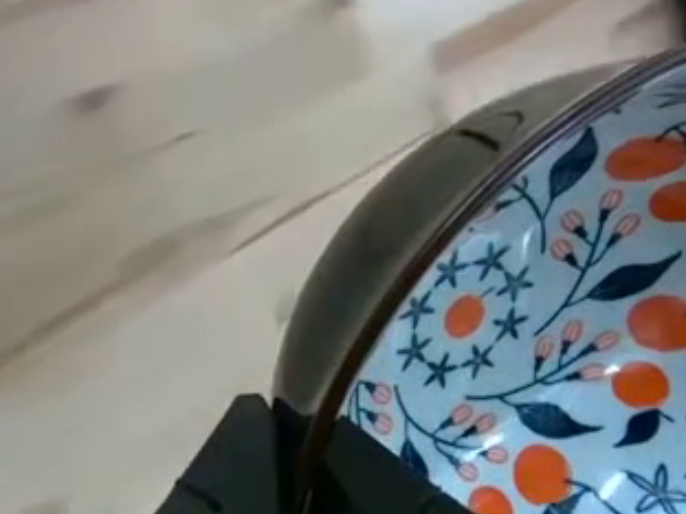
closer to camera (the spot at pixel 317,372 vs the spot at pixel 260,381)	spot at pixel 317,372
Euclidean the spot at pixel 370,130–the spot at pixel 366,497 (centimetres)	36.2
the spot at pixel 366,497 camera range (centimetres)	7.3
more distant of the spot at pixel 231,14 / the spot at pixel 370,130	spot at pixel 370,130
depth reading for the spot at pixel 62,119 (centimetres)	29.1
estimated depth of the spot at pixel 27,110 (centimetres)	28.0
3D dist the spot at pixel 62,119 to the spot at pixel 231,14 (centimetres)	10.8
